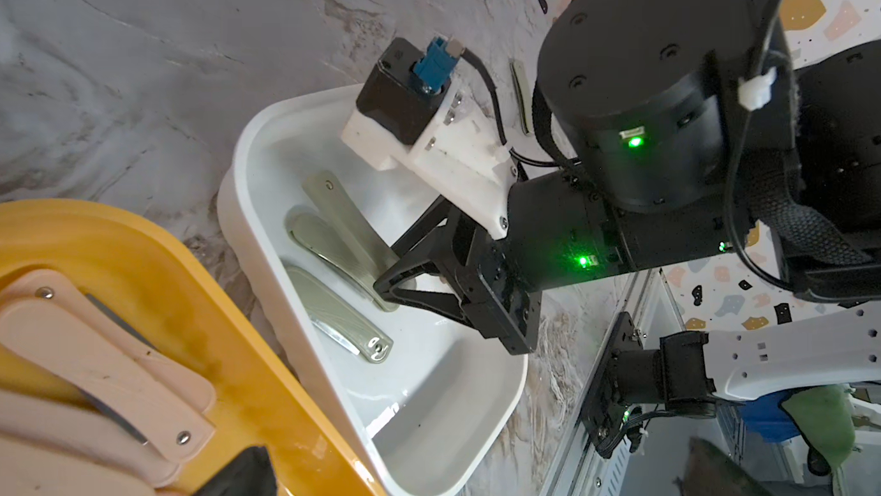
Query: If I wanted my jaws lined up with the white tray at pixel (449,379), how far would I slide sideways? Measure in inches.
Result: Left by 1.0 inches
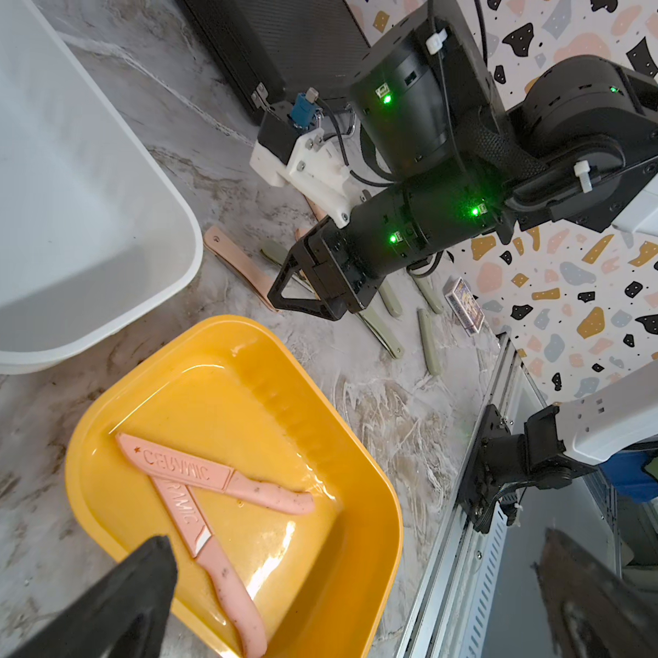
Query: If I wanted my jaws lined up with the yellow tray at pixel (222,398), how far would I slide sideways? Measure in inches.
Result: Left by 4.4 inches
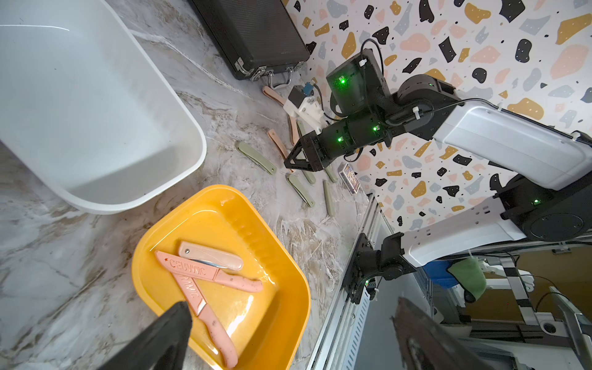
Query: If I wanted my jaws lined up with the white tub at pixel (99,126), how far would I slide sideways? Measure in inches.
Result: Left by 9.4 inches
